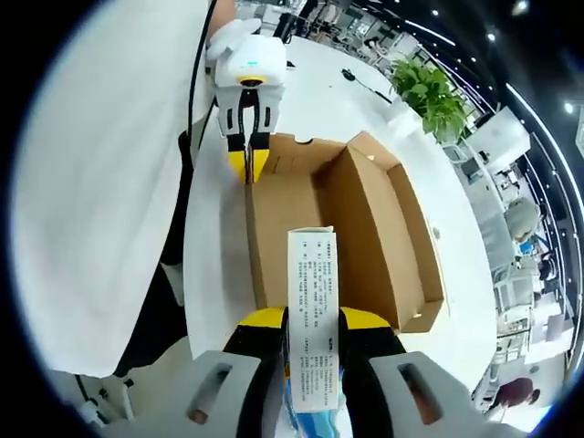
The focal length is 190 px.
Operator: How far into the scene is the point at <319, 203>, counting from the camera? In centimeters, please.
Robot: 33.8 centimeters.
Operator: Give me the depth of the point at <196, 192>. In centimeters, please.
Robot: 26.4 centimeters.
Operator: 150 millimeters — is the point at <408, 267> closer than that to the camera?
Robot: No.
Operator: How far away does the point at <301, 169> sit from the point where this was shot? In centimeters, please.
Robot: 33.0 centimeters.
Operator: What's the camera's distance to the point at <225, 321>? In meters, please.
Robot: 0.211 meters.
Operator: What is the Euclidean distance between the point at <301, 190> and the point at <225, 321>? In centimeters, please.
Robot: 24.3 centimeters.
